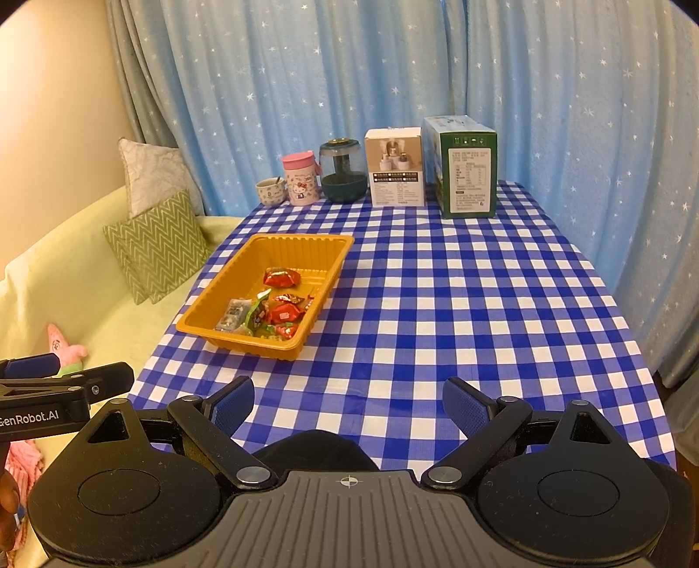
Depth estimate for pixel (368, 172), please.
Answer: Approx. 0.759 meters
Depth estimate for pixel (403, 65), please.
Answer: Approx. 0.813 meters
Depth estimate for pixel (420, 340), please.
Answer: Approx. 0.457 meters
